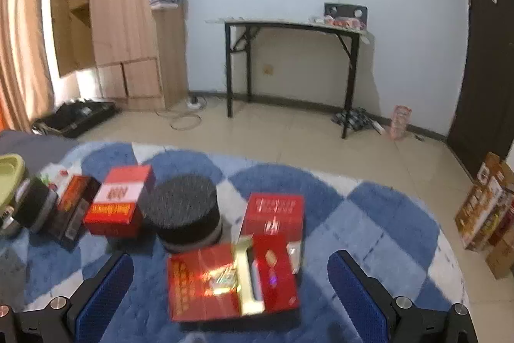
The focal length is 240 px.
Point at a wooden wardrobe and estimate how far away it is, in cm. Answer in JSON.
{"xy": [138, 43], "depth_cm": 170.4}
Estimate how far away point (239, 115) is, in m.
1.97
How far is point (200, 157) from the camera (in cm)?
40.0
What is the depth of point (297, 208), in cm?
25.5
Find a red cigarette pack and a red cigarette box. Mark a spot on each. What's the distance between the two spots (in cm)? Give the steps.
Red cigarette pack: pixel (270, 213), depth ≈ 25.6 cm
Red cigarette box: pixel (114, 213), depth ≈ 24.1 cm
Gap in the image plane ≈ 16.9 cm
Depth gap = 25.6 - 24.1 = 1.5 cm
Total distance = sqrt(gap in the image plane^2 + depth gap^2) = sqrt(16.9^2 + 1.5^2) = 17.0 cm
